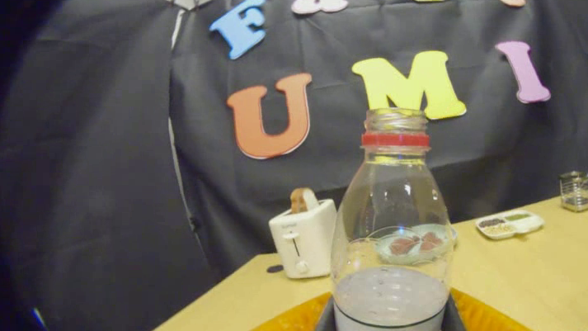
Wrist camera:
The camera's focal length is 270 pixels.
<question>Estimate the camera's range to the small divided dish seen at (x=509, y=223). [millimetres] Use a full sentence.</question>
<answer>The estimated depth of the small divided dish seen at (x=509, y=223) from the camera is 477 mm.</answer>
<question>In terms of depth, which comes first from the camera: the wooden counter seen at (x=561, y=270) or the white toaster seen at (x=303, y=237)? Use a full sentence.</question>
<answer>From the camera's viewpoint, the closer of the wooden counter seen at (x=561, y=270) and the white toaster seen at (x=303, y=237) is the wooden counter.</answer>
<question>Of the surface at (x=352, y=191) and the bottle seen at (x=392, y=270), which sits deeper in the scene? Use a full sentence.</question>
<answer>Measured from the camera, the farther of the surface at (x=352, y=191) and the bottle seen at (x=392, y=270) is the surface at (x=352, y=191).</answer>
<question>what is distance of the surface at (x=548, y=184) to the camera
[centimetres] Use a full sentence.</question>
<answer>Seen from the camera, the surface at (x=548, y=184) lies at a depth of 61.2 cm.</answer>
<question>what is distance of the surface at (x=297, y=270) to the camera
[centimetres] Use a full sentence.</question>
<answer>The surface at (x=297, y=270) appears at a camera distance of 56.0 cm.</answer>
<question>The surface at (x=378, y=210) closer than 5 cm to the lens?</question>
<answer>No</answer>
